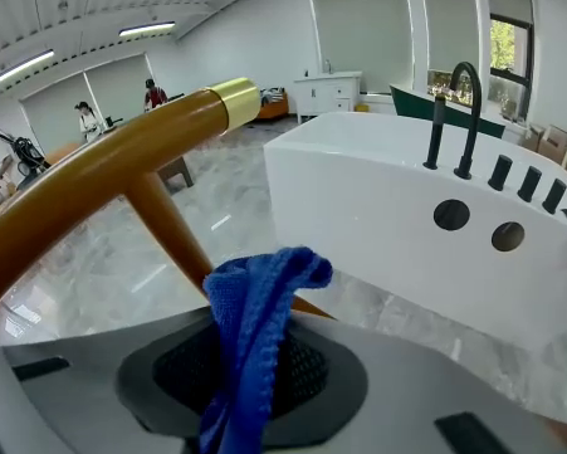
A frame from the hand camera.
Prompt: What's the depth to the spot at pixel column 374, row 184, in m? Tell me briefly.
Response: Estimated at 0.59 meters.

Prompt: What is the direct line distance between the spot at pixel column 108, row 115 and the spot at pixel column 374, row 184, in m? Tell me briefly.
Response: Looks like 5.56 meters.

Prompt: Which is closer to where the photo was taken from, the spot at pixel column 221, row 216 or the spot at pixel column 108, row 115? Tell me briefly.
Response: That's the spot at pixel column 221, row 216.

